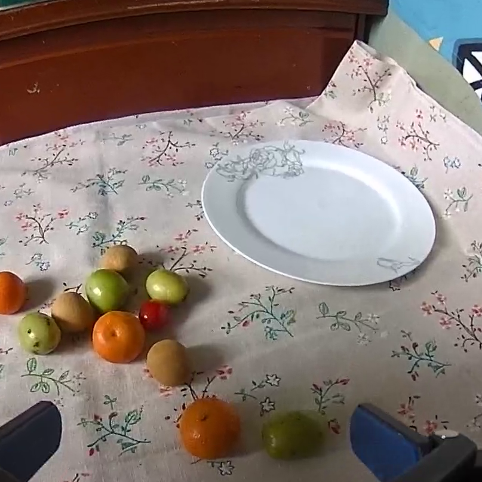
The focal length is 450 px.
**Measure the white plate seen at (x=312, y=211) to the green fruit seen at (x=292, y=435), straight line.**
Just about 21.9 centimetres.

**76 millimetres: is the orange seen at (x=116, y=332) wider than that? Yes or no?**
no

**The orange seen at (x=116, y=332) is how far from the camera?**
Roughly 26.7 centimetres.

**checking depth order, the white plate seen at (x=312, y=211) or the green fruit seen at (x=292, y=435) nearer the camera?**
The green fruit, by the look of it.

